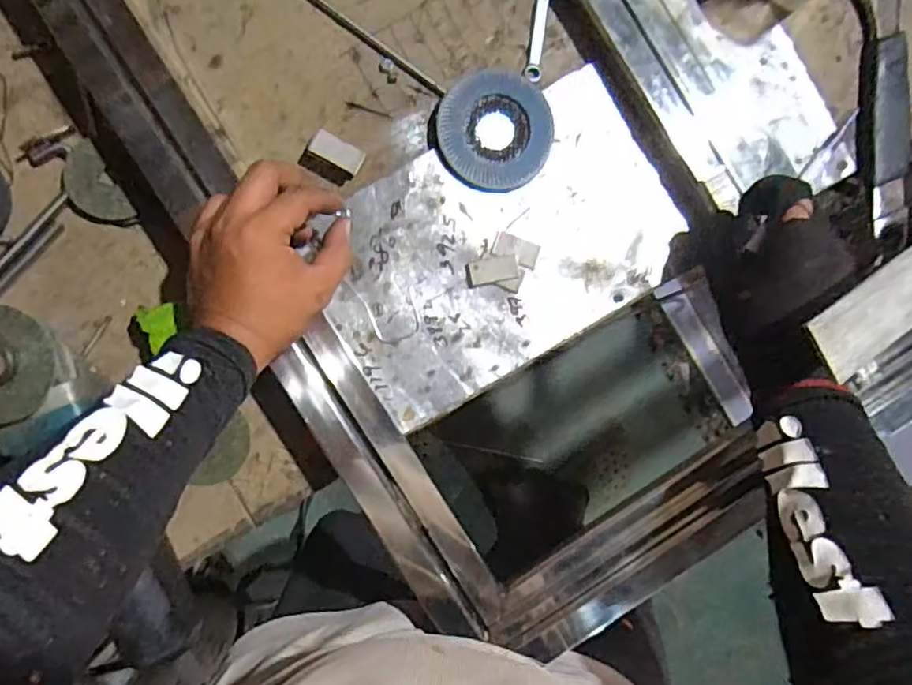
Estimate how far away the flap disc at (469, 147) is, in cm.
51.1
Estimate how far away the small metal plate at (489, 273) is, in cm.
52.4
